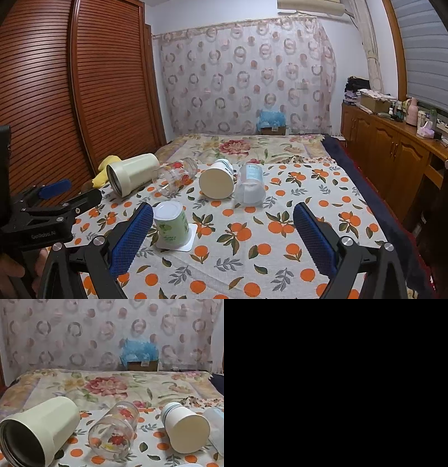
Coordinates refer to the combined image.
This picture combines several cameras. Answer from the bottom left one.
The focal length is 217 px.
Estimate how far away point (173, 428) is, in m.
0.33
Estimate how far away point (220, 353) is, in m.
2.30
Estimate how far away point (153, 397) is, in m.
1.21
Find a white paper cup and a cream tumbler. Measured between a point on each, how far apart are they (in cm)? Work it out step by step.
White paper cup: pixel (185, 427), depth ≈ 32.9 cm
Cream tumbler: pixel (38, 434), depth ≈ 26.2 cm
Gap in the image plane ≈ 20.4 cm
Depth gap = 32.9 − 26.2 = 6.7 cm
Straight-line distance = √(gap in the image plane² + depth gap²) = √(20.4² + 6.7²) = 21.5 cm
